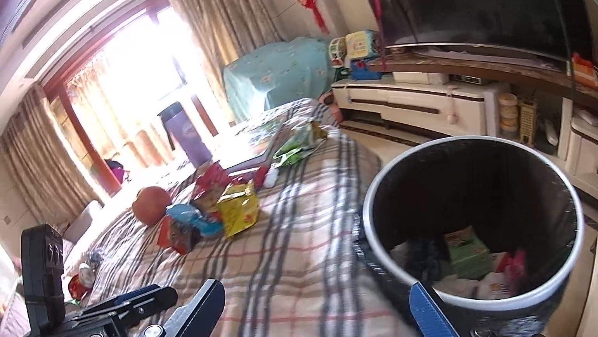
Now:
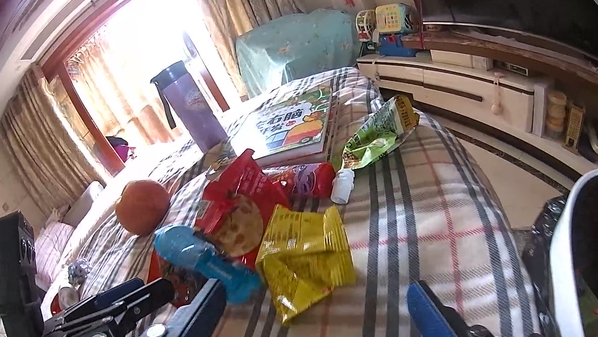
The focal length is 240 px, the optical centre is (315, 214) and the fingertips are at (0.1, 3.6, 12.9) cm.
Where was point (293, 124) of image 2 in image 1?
[253, 145]
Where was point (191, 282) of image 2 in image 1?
[186, 235]
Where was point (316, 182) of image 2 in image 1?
[255, 177]
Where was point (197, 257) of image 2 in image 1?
[190, 216]
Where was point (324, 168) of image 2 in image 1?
[261, 169]
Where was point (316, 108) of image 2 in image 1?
[268, 134]
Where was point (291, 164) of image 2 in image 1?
[247, 170]
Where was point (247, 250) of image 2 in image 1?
[217, 210]
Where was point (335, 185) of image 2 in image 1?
[266, 177]
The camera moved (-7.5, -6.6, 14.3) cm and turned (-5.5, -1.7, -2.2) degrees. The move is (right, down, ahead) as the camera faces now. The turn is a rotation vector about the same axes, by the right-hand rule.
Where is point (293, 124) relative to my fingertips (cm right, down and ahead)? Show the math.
Match in image 1: (253, 145)
Lens distortion: too large to triangulate
Depth ≈ 29.2 cm
Right of the camera ≈ -2.8 cm
Down from the camera ≈ -11.6 cm
Offset = (right, down, depth) - fingertips = (-2.8, -11.6, 29.2) - (0.1, 3.6, 12.9) = (-2.9, -15.2, 16.3) cm
Between the fingers? no
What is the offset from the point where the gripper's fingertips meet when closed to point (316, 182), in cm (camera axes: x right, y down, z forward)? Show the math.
Match in image 1: (255, 177)
Lens distortion: small
Without the rotation = (255, 177) rotated by (5.5, 1.7, 2.2) degrees = (263, 151)
Disparity in x = 263 - 316 = -53 px
Pixels from centre = 263 - 315 = -52 px
Depth = (focal length × move right - pixels from centre × move ahead) / disparity = (240 × (-7.5) - (-52) × 14.3) / (-53) = (-1800 - (-743.6)) / (-53) = -1056.4 / (-53) = 19.9 cm
Right of the camera = (x - centre x) × depth / focal length = (316 - 315) × 19.9 / 240 = 0.1 cm
Down from the camera = (y - centre y) × depth / focal length = (182 - 214) × 19.9 / 240 = -2.7 cm
Offset = (right, down, depth) - fingertips = (0.1, -2.7, 19.9) - (0.1, 3.6, 12.9) = (0.0, -6.3, 7.0) cm
Between the fingers? no
